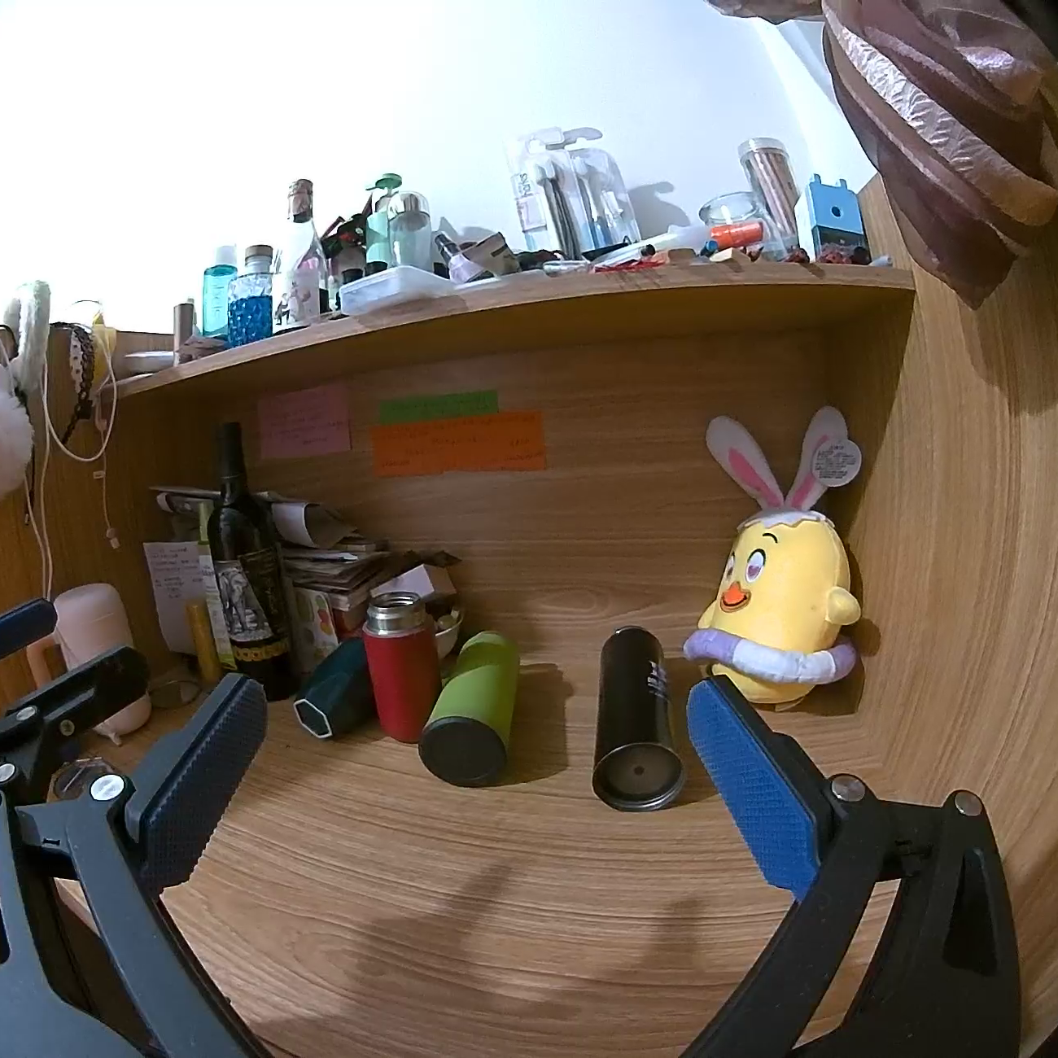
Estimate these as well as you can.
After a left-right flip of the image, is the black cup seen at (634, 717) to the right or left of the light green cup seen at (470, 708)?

left

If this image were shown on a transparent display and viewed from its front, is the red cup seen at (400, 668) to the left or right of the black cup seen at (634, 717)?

left

